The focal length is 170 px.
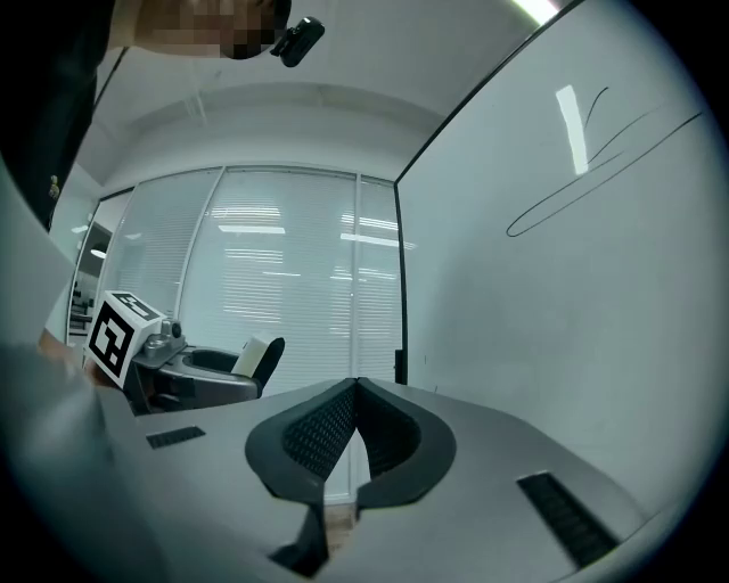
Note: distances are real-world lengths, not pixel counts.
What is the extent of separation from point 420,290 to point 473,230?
18.4 centimetres

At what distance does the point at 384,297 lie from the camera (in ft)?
3.311

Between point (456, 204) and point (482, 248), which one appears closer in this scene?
point (482, 248)

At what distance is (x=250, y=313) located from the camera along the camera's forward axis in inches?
34.01

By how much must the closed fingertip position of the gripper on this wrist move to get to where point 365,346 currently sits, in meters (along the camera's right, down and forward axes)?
(0.012, 0.270, 0.822)

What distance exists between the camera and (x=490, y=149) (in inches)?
9.17

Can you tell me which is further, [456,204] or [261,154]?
[261,154]

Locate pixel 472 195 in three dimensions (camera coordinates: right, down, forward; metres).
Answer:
(0.215, -0.187, 0.284)

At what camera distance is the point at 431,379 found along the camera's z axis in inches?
12.98

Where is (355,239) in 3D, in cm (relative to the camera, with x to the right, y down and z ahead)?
(-5.2, -31.1, 105.6)

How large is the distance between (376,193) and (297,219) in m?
0.591

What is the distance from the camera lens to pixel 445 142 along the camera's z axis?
0.348m

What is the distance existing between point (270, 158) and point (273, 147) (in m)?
0.147

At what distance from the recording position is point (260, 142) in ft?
3.527

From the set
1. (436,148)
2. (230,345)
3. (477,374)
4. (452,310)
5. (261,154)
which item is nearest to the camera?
(477,374)

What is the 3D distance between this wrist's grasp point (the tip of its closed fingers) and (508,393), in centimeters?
24.5

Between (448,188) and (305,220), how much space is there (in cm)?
91.2

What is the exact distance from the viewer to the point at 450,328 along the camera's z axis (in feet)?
1.014

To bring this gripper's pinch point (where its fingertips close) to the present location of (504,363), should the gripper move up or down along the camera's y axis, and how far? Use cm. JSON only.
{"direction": "down", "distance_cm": 5.7}

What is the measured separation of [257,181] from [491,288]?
4.922 ft

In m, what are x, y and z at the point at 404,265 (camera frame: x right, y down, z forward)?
(0.117, -0.066, 0.483)

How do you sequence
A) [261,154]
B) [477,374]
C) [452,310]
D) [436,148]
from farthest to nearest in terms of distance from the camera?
[261,154]
[436,148]
[452,310]
[477,374]

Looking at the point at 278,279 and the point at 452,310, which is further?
the point at 278,279

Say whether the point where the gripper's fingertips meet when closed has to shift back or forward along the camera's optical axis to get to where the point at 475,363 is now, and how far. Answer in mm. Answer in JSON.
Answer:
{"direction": "forward", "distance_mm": 137}

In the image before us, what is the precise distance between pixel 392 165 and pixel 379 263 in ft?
2.949

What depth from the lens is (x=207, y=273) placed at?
2.810 feet

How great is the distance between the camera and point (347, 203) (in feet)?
3.610
